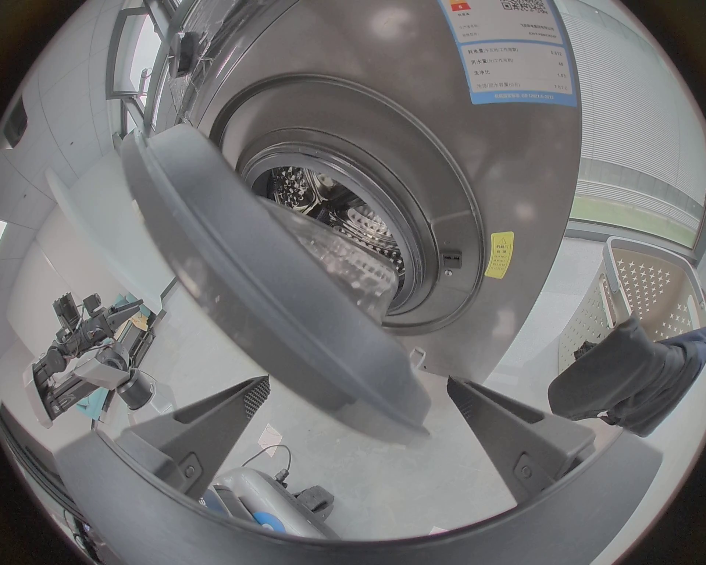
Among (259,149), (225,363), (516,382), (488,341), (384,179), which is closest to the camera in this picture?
(384,179)

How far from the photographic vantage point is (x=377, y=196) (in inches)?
6.62

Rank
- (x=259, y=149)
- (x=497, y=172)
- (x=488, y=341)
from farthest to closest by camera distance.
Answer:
(x=488, y=341)
(x=259, y=149)
(x=497, y=172)

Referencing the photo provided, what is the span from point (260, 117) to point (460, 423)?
0.70 m

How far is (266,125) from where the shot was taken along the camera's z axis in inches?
5.80

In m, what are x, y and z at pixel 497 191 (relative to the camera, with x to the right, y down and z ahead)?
(0.101, -0.064, 0.107)

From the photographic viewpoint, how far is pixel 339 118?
12.1 cm

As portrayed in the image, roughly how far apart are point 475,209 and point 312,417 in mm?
707

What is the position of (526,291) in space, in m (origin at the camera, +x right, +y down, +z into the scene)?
(0.175, 0.008, 0.154)

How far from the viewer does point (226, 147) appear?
19.0 centimetres

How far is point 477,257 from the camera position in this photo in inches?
6.29

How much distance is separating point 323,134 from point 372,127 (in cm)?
4.7

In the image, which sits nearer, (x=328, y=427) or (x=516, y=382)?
(x=516, y=382)

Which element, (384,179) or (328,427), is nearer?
(384,179)

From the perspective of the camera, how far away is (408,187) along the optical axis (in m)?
0.15

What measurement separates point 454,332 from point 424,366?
0.25 meters

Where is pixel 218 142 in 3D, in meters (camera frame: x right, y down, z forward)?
(-0.180, -0.188, 0.185)

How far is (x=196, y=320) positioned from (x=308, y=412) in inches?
57.86

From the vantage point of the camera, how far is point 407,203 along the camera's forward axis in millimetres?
162

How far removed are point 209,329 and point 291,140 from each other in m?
1.51

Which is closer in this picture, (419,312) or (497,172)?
(497,172)

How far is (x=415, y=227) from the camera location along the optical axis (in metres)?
0.18

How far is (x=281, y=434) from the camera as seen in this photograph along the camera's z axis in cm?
54.0
